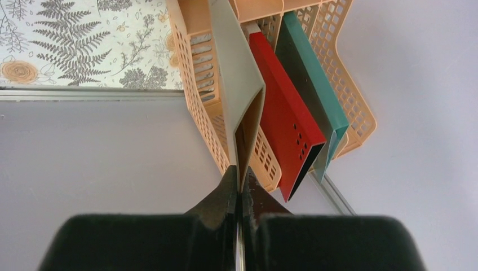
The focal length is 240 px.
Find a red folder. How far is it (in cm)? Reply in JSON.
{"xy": [289, 126], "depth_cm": 33.0}
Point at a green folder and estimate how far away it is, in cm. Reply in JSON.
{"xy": [294, 52], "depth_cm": 39.4}
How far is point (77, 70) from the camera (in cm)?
39.6
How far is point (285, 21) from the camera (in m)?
0.409
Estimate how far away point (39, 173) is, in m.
0.382
